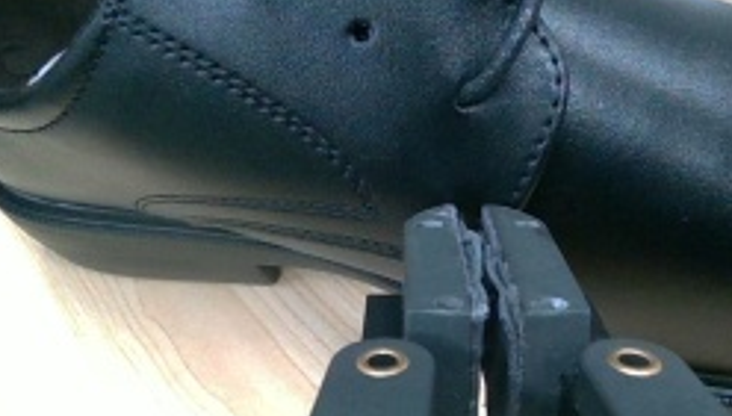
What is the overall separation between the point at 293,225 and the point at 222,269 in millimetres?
57

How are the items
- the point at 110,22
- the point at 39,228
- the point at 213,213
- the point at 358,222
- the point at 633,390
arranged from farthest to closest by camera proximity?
the point at 39,228 → the point at 213,213 → the point at 358,222 → the point at 110,22 → the point at 633,390

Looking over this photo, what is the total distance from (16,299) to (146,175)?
0.100 m

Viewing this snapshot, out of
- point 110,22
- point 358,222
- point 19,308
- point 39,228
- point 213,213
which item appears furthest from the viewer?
point 19,308

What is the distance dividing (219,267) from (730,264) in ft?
0.410

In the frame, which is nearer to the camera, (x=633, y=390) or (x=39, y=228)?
(x=633, y=390)

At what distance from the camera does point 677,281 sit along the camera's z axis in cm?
10.5

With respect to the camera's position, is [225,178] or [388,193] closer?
[388,193]

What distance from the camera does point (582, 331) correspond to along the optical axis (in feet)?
0.236

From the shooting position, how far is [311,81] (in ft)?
0.346

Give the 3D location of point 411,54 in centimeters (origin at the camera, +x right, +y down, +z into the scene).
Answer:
(0.7, -2.3, 9.6)

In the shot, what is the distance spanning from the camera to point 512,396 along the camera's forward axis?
0.075 m

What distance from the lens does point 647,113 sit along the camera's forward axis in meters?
0.105

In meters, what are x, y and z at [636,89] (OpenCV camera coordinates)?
(0.046, -0.020, 0.106)

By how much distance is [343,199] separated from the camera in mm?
117

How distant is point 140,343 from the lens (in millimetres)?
184

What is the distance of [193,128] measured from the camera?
0.120 meters

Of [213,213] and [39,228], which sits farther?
[39,228]

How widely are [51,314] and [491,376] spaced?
15.9 centimetres

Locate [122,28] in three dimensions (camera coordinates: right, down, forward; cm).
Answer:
(-3.4, -2.5, 9.3)

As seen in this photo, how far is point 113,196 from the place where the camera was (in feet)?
0.492

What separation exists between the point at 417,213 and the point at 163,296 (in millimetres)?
111
